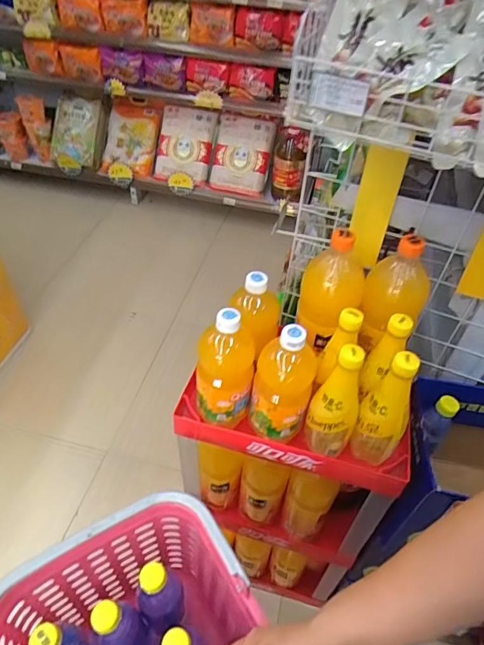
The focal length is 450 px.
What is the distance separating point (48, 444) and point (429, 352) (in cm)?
114.7

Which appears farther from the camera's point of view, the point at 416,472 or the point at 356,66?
the point at 416,472

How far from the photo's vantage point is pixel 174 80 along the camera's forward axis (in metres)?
1.877

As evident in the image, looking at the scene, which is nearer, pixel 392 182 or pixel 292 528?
pixel 392 182

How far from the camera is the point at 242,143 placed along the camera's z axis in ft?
6.958

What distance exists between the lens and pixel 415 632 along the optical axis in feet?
1.148

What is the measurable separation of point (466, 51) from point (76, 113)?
6.811ft

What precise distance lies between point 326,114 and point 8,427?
1566 millimetres

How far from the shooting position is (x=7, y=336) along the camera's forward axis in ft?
5.191

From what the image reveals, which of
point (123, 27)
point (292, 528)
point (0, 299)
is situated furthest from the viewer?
point (123, 27)

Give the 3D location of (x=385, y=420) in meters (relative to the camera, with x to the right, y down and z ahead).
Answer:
(0.183, 0.125, 0.569)

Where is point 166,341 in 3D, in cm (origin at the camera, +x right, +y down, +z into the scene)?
(-32.2, 8.3, 191.4)

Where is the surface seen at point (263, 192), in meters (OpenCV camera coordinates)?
(0.108, -0.637, 2.192)

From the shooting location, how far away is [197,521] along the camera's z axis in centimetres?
58.8

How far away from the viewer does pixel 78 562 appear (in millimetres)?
571

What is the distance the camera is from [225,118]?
2.062 m

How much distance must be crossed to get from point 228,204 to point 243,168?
0.626 ft

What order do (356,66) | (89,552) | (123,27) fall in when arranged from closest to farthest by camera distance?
(356,66), (89,552), (123,27)

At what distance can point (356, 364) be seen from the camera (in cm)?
52.1

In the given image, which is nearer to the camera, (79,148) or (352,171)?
(352,171)

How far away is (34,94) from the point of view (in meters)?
2.089

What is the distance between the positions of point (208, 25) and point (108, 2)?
0.401 m

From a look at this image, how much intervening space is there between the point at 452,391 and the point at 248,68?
164.1 cm
